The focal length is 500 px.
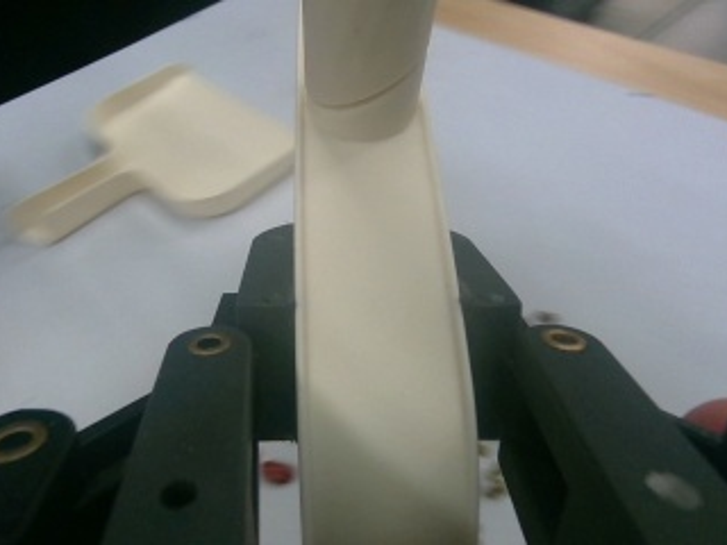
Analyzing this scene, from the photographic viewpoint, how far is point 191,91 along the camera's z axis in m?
0.393

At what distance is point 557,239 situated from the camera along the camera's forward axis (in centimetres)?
27.2

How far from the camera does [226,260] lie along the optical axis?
280 mm

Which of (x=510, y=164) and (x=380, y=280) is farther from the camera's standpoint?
(x=510, y=164)

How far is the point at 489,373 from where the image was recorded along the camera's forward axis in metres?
0.082

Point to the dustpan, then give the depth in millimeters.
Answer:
[171,155], 343 millimeters

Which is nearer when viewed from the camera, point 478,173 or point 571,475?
point 571,475

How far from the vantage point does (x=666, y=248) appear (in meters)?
0.263

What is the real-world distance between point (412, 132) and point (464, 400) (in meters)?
0.051

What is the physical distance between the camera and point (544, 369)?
0.069 metres

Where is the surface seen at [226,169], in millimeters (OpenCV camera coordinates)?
(-94, -70, 328)

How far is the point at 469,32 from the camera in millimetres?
454

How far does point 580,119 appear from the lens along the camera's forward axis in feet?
1.097

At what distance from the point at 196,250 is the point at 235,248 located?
0.024 m

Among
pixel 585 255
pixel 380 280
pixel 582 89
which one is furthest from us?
pixel 582 89

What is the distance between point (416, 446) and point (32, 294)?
28.9 cm

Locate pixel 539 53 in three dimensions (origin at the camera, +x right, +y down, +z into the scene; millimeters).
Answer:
(145, -183, 422)

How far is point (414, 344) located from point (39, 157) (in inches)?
15.59
